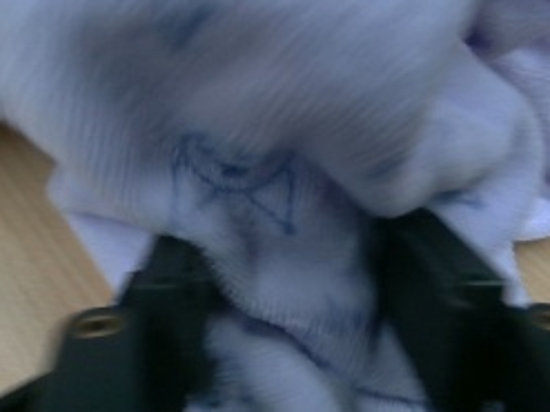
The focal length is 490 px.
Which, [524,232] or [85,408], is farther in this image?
[524,232]

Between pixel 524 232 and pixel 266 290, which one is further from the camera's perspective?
pixel 524 232

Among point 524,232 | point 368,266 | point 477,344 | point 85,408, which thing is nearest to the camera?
point 85,408

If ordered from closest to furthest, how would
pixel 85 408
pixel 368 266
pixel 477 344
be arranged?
pixel 85 408 < pixel 477 344 < pixel 368 266

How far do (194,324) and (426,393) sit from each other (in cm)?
4.0

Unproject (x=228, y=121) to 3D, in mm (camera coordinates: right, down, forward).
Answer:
(-7, -13, 77)

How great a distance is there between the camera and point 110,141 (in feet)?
0.268

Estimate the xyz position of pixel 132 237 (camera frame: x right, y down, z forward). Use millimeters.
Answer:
(-32, 7, 106)

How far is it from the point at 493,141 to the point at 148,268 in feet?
0.222

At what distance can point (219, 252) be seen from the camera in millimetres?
86

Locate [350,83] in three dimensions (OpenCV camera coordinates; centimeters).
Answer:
(1.1, -1.8, 7.0)

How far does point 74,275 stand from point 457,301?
10.2 centimetres

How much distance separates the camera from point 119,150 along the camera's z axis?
0.082 meters

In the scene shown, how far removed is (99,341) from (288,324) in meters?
0.037

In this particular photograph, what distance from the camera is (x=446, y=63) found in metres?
0.074

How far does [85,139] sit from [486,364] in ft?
0.242

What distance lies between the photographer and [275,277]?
0.089m

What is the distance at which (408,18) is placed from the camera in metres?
0.068

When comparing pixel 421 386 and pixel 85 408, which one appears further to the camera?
pixel 421 386

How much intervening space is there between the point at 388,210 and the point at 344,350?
1.10 inches

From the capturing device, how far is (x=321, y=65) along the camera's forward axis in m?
0.069

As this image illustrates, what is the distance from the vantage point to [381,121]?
0.073m

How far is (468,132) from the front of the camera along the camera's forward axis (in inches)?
3.53
